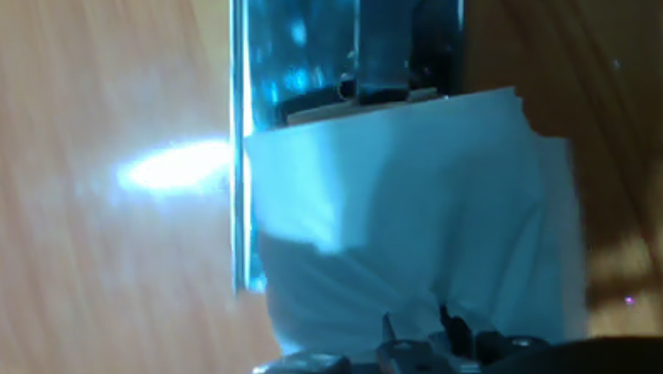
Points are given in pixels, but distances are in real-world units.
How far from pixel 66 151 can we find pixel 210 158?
63mm

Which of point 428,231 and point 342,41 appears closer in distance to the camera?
point 428,231

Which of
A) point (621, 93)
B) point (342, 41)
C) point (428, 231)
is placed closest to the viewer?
point (428, 231)

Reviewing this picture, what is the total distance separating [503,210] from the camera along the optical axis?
205 mm

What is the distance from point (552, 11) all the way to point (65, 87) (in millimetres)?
218

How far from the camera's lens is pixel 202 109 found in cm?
33.6

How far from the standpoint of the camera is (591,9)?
1.134ft

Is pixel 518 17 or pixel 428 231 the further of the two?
pixel 518 17

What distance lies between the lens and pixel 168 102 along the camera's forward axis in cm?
33.5

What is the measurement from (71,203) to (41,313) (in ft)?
0.169

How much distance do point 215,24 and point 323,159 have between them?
151 mm

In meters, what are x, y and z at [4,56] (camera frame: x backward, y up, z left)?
(-0.327, 0.057, 0.142)

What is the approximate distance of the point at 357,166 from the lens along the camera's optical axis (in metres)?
0.202

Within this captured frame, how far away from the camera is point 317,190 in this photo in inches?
8.11

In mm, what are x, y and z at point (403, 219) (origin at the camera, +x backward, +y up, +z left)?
(-201, -8, -19)

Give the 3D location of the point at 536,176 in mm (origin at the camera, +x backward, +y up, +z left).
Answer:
(-211, 3, -56)

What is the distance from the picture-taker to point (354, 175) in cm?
20.2

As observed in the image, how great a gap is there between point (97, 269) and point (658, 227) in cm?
25.6

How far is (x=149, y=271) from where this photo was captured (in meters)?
0.343

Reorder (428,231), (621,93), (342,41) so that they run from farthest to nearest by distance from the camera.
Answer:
(621,93)
(342,41)
(428,231)

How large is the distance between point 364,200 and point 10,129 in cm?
20.0

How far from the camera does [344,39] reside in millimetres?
328
